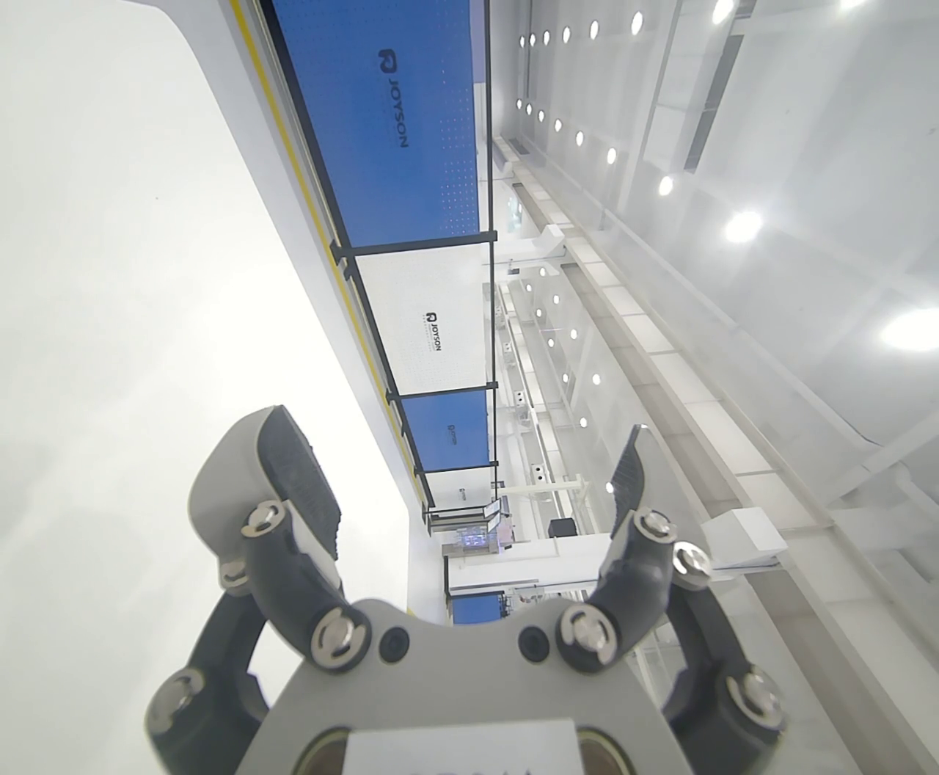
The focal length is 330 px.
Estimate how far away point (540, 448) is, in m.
5.91
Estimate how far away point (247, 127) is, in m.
1.34
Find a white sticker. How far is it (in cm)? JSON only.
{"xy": [516, 746], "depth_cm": 4.6}
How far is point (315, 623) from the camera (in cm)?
6.4
